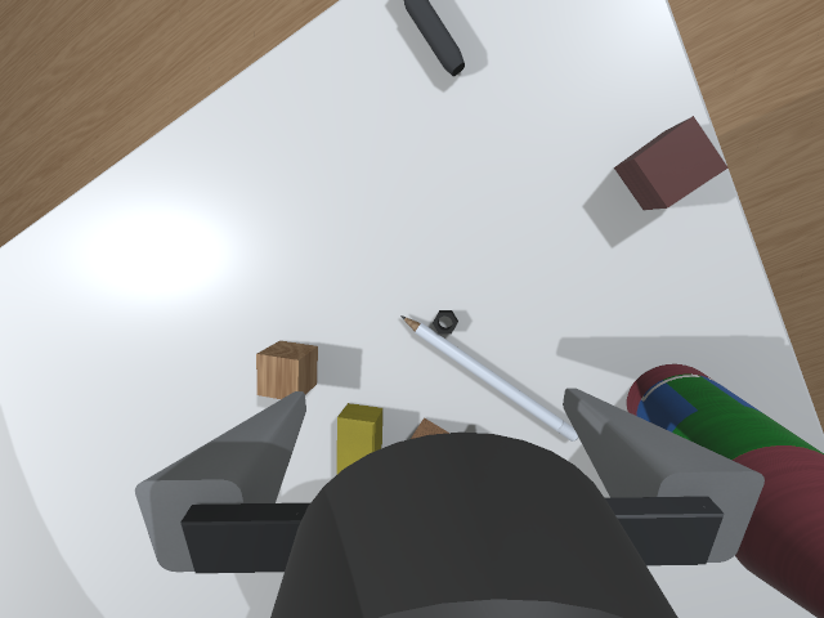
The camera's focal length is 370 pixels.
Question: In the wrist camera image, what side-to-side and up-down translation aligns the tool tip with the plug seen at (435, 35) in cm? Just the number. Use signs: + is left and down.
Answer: (-0.3, -14.8)

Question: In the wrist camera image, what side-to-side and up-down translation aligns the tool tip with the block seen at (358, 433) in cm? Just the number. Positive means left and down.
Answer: (4.1, 6.2)

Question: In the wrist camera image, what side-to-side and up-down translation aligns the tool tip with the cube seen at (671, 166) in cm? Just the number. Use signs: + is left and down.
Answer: (-10.4, -8.8)

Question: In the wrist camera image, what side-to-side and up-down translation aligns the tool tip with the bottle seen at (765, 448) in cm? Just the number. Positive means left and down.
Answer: (-11.3, 0.5)

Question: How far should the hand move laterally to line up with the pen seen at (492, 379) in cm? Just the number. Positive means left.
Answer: -3.8

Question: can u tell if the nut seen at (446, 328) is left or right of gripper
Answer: right

